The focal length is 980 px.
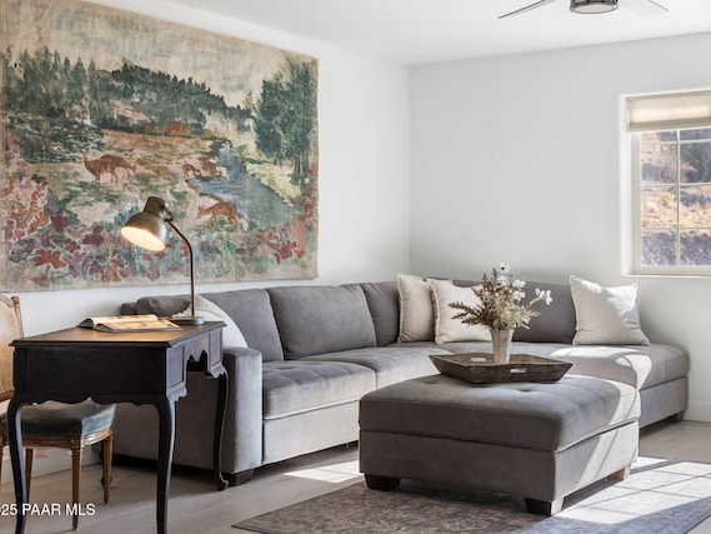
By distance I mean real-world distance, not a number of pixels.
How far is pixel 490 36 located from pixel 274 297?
2303 millimetres

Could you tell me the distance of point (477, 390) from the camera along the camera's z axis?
431 cm

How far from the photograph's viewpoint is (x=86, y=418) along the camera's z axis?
12.7ft

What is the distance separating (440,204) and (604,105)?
1.45 m

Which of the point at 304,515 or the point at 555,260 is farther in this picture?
the point at 555,260

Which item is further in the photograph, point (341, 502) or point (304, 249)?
point (304, 249)

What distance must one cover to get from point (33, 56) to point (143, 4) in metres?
0.82

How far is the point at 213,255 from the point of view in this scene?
5776mm

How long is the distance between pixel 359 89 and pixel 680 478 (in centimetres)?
364

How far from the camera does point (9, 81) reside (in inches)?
184

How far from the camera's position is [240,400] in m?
4.56

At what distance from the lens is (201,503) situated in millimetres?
4289

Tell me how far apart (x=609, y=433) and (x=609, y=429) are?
0.02 metres

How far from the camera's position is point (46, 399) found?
345 cm

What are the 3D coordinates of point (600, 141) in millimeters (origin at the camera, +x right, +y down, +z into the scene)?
(1694, -864, 6771)

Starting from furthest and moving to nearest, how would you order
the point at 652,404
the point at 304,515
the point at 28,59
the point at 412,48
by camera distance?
the point at 412,48 → the point at 652,404 → the point at 28,59 → the point at 304,515

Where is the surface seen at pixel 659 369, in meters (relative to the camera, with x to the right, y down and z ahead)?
(1.82, 0.61, 5.85)

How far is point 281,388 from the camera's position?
4.79 metres

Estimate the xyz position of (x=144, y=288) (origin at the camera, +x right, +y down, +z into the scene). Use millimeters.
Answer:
(-1151, 116, 5378)

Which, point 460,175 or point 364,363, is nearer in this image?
point 364,363

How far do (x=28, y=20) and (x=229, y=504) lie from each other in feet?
8.17

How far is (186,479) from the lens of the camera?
474 centimetres

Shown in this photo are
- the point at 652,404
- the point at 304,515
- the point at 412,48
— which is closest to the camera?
the point at 304,515
